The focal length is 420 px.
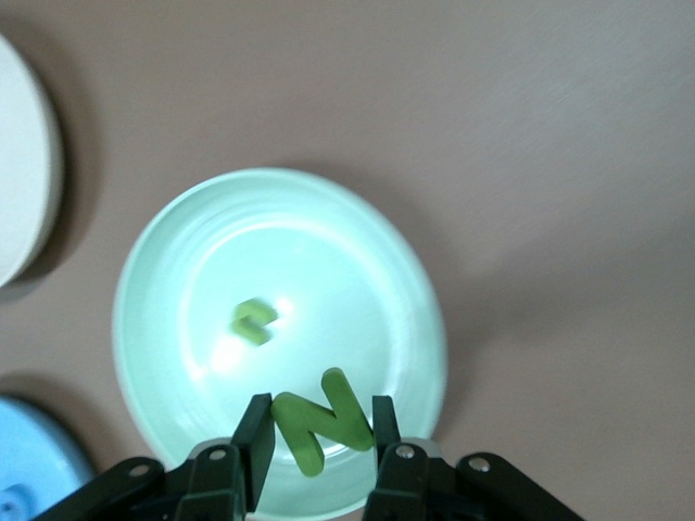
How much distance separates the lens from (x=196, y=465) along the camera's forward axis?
11.1 cm

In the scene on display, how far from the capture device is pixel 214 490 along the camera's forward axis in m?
0.097

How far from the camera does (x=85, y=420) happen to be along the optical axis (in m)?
0.283

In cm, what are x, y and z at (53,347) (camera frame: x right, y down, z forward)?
(-20.0, 5.8, 28.1)

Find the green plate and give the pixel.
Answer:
(141, 271)

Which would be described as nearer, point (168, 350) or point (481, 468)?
point (481, 468)

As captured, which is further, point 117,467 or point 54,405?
point 54,405

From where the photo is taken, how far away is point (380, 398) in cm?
15.0

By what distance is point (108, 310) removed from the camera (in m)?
0.264

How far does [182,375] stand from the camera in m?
0.244

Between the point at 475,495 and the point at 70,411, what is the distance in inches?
11.53

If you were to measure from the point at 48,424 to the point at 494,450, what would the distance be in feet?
0.944

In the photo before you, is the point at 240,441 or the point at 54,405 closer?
the point at 240,441

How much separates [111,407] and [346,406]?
20.4 centimetres

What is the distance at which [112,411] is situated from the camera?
0.903ft

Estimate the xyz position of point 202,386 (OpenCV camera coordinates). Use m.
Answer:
(-0.086, 0.073, 0.243)

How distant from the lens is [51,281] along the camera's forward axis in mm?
272

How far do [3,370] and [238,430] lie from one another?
268 mm
